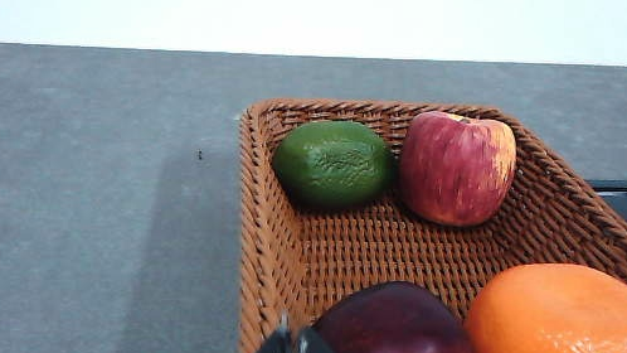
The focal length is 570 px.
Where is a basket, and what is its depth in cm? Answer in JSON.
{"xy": [305, 259], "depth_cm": 33.7}
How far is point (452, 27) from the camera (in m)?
0.726
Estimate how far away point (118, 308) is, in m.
0.312
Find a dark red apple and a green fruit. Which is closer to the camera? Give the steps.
Dark red apple: at (392, 332), depth ≈ 20.7 cm
Green fruit: at (330, 164), depth ≈ 35.4 cm
Depths: 20.7 < 35.4
Closer to the camera: dark red apple
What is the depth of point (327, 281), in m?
0.320
